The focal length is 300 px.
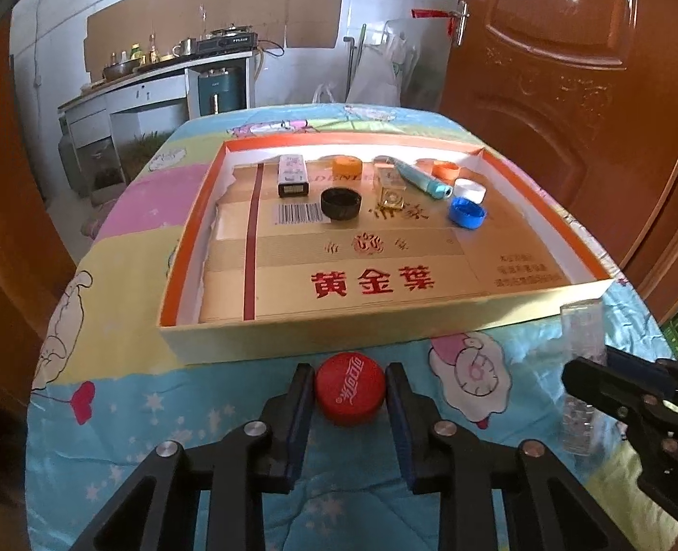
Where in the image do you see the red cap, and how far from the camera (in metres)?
(351, 393), 0.108 metres

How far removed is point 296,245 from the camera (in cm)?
19.2

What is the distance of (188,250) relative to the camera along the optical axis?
0.523 feet

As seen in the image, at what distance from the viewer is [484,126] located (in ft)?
2.39

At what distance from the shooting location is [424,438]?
7.3 cm

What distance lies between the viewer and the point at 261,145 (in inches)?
10.82

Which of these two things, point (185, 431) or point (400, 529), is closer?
point (400, 529)

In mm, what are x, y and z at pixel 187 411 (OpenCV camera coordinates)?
(-72, 62, 116)

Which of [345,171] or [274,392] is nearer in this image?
[274,392]

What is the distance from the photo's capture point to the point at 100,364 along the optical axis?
0.12 m

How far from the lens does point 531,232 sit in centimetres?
23.5

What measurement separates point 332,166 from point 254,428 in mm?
258

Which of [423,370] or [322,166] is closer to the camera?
[423,370]

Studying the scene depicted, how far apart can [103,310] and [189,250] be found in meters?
0.08

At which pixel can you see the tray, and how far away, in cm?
(305, 339), 13.1 cm

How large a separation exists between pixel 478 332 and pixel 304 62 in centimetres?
201.2

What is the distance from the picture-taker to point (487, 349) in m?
0.15

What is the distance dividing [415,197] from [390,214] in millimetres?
41

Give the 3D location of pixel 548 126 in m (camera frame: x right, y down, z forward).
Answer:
(0.481, -0.361, 0.503)
